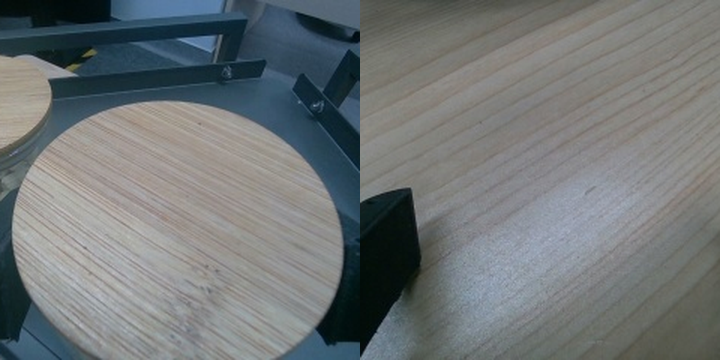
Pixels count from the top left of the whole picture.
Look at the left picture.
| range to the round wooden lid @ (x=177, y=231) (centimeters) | 6.8 |
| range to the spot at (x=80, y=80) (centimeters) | 25.0 |
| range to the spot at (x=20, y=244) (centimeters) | 6.3 |
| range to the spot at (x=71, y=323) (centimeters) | 5.5 |
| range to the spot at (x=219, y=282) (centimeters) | 6.3 |
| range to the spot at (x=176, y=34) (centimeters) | 24.8 |
